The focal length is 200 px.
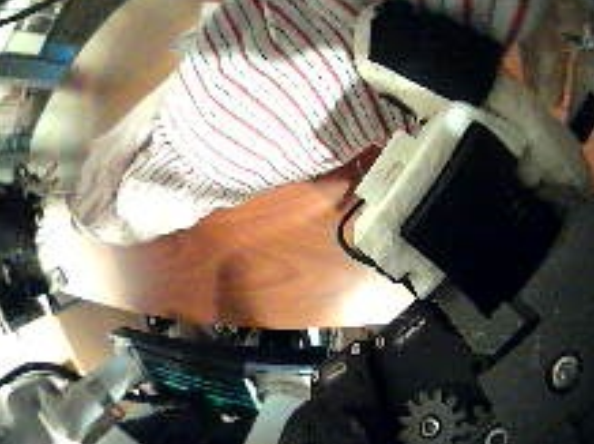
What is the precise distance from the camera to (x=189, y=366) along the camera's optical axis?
0.332 m

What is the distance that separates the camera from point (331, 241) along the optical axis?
0.178m

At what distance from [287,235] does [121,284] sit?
0.306 meters

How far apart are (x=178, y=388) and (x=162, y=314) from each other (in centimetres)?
30.6

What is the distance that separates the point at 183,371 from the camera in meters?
0.341

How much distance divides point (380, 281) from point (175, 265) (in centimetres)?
22.8

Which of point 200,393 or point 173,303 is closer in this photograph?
point 173,303

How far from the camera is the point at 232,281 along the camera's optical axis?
207 mm

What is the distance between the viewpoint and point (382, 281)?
0.172 meters

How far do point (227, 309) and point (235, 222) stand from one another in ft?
0.338

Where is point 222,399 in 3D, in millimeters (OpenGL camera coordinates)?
(-156, -375, -330)

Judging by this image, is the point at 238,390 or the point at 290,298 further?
the point at 238,390

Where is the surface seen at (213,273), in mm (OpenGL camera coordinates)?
(-91, -57, -212)

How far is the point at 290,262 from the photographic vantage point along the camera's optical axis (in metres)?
0.189

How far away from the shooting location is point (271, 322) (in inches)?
8.08

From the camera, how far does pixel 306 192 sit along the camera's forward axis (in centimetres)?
17.5

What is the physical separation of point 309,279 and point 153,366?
0.506 meters

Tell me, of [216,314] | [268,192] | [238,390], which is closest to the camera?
[268,192]

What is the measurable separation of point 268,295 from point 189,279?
0.333 feet

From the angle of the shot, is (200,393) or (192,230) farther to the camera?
(200,393)

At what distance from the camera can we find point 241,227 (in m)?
0.195

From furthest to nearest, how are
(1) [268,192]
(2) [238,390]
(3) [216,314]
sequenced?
(2) [238,390]
(3) [216,314]
(1) [268,192]

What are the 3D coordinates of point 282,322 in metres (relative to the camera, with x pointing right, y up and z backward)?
(-0.015, -0.106, -0.202)
